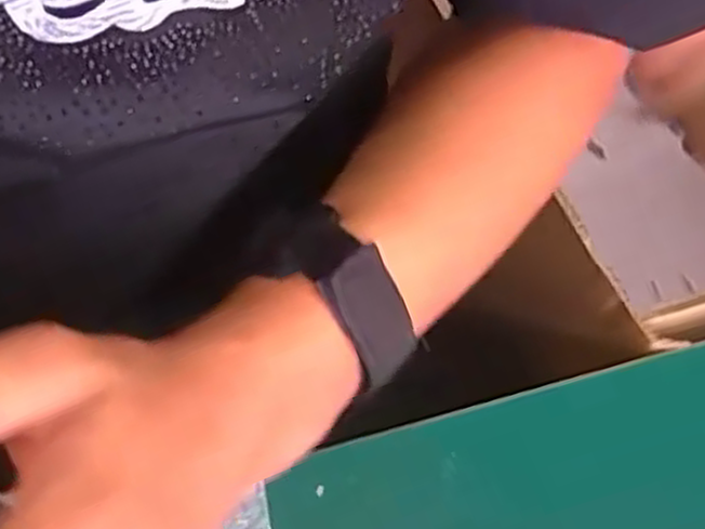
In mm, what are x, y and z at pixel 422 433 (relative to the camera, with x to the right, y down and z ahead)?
(65, 161, 762)

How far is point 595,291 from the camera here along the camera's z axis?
0.423m

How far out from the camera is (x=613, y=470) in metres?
0.649

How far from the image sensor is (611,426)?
65.4 centimetres

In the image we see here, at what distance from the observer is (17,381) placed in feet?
0.573

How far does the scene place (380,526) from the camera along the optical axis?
0.765 meters

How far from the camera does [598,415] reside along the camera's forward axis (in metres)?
0.661

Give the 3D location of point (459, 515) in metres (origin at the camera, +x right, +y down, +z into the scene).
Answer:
(0.097, 0.231, 0.732)

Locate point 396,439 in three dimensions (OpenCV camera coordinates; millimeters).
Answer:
(41, 171, 774)

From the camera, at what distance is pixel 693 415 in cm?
60.7

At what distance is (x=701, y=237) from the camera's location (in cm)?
81.0

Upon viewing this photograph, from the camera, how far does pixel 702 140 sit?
839 mm
